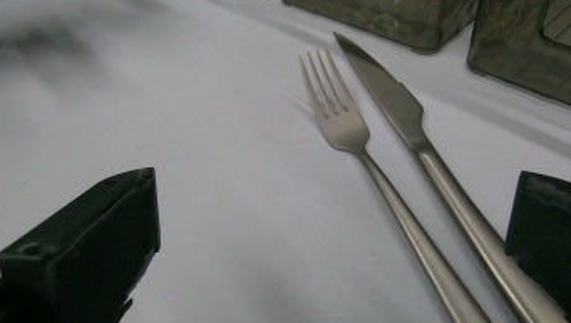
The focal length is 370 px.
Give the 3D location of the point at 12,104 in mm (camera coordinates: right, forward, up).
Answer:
(-212, 285, 45)

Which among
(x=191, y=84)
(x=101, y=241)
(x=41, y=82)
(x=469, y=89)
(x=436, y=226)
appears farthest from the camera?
(x=41, y=82)

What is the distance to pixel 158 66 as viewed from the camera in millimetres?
279

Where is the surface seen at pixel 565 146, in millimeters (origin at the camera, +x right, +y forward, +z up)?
(126, 160, 7)

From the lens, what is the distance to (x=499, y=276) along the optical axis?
13.0 cm

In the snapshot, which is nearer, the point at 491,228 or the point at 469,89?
the point at 491,228

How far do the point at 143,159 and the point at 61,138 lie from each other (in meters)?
0.076

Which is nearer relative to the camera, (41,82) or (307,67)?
(307,67)

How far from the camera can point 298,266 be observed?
15.1 centimetres

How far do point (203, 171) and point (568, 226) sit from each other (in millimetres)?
161

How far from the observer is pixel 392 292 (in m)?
0.136

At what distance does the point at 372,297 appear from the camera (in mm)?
137

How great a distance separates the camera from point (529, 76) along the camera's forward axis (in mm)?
182

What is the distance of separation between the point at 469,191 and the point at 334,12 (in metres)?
0.169

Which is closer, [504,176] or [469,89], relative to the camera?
[504,176]

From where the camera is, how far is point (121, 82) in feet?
0.900

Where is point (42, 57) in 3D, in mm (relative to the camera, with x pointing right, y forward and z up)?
(-218, 329, 94)

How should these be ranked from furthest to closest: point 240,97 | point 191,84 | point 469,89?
point 191,84, point 240,97, point 469,89

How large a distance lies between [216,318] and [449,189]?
11.0 centimetres

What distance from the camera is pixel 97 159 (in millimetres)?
222

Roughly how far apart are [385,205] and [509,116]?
0.081 m

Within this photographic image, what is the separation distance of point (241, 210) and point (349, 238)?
0.053 m

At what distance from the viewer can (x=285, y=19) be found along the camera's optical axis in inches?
11.26
